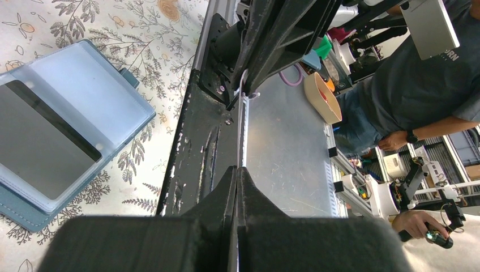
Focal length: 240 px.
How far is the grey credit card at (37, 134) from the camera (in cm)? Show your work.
Physical span ≈ 5.2 cm
Endpoints: (8, 168), (56, 114)
Apparent span = √((56 - 8)² + (168 - 114)²) = 72 px
Distance from the camera = focal length · physical span / apparent span = 240 · 5.2 / 72 = 17.3 cm
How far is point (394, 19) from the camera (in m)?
1.095
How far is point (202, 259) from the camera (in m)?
0.040
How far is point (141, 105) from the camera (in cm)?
26.0
